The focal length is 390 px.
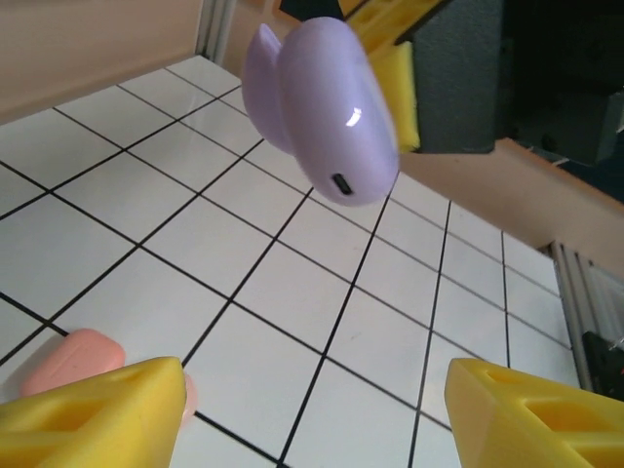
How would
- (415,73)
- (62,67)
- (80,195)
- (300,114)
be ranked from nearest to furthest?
(300,114)
(415,73)
(80,195)
(62,67)

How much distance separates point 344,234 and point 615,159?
0.46 metres

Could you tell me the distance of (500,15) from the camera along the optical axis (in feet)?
0.36

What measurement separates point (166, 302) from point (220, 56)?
0.55m

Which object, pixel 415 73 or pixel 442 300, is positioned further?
pixel 442 300

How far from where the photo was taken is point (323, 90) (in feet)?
0.27

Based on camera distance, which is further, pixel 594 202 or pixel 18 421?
pixel 594 202

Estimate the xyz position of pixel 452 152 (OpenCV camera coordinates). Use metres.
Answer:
(0.049, -0.029, 0.131)

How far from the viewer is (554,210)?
66.5 cm

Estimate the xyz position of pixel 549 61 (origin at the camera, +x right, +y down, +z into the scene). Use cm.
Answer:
(8.0, -5.8, 12.8)

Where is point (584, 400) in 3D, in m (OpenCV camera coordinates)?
(0.050, 0.030, 0.069)

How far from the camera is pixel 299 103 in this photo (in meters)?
0.08

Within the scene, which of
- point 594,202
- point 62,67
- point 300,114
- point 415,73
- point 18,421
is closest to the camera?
point 18,421

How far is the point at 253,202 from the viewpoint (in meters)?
0.46

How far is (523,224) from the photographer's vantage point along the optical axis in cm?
69.6

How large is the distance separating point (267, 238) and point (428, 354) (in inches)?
8.31

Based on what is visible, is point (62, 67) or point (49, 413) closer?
point (49, 413)

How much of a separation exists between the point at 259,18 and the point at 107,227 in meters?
0.49

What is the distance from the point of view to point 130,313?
31.2 centimetres

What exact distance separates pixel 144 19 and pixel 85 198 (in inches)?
12.77

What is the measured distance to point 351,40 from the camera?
0.09 metres

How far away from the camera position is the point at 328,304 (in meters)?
0.40

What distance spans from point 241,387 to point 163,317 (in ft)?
0.29
